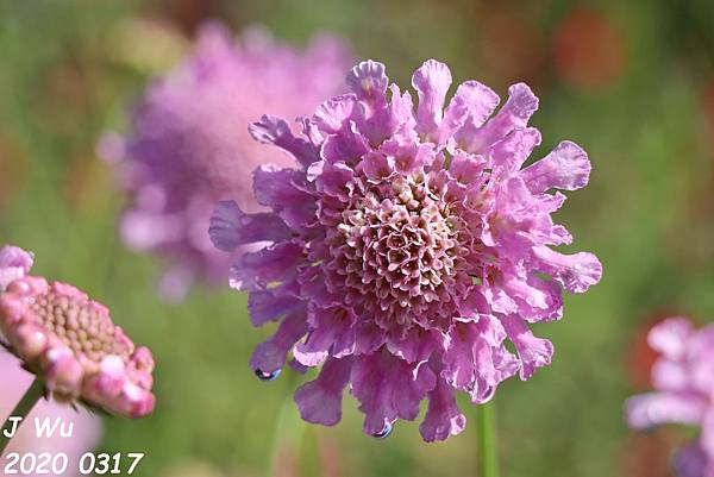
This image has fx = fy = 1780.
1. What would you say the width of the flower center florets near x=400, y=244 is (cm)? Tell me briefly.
1.8 centimetres wide.
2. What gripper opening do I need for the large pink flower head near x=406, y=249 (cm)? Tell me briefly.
The large pink flower head near x=406, y=249: about 5.1 centimetres.
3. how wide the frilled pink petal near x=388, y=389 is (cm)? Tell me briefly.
About 1.0 centimetres.
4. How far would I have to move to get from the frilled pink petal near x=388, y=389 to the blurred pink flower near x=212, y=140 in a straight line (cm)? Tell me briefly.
Roughly 15.6 centimetres in a straight line.
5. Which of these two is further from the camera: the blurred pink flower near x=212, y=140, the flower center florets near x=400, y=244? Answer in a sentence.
That's the blurred pink flower.
